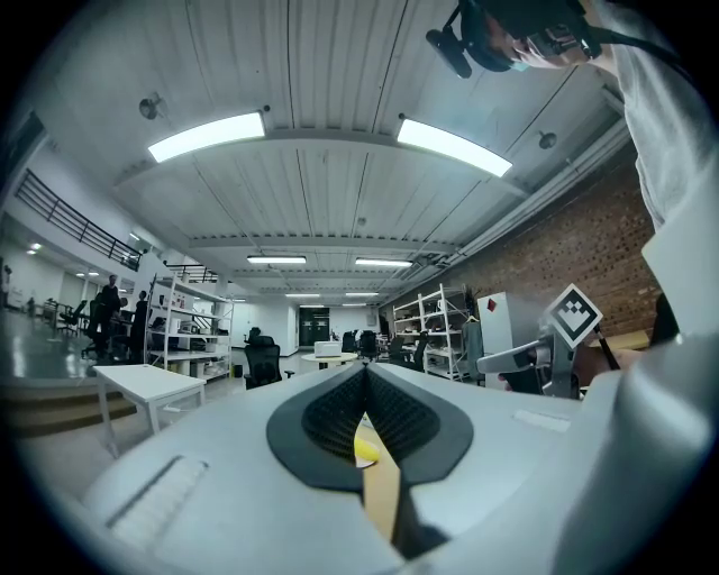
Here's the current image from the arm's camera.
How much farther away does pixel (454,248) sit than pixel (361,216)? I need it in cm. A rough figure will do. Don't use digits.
Ninety centimetres
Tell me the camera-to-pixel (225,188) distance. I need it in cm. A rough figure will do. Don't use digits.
One hundred sixty-seven centimetres
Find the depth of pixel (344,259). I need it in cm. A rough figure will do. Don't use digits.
Four hundred seven centimetres
